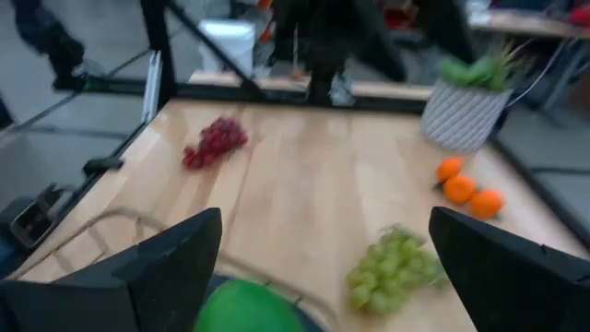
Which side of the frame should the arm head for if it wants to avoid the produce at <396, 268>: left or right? left
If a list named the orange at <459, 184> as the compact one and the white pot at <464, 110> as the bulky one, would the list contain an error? no
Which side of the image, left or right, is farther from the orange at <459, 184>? left
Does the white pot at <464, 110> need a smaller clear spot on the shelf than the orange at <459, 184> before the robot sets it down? no
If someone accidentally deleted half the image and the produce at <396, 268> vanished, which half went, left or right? right
